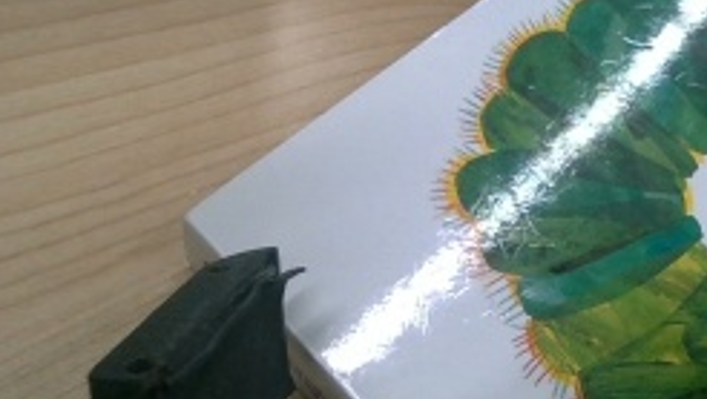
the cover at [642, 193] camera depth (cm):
11
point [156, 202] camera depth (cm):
14
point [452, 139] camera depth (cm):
11
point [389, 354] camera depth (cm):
10
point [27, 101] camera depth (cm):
15
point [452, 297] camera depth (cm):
10
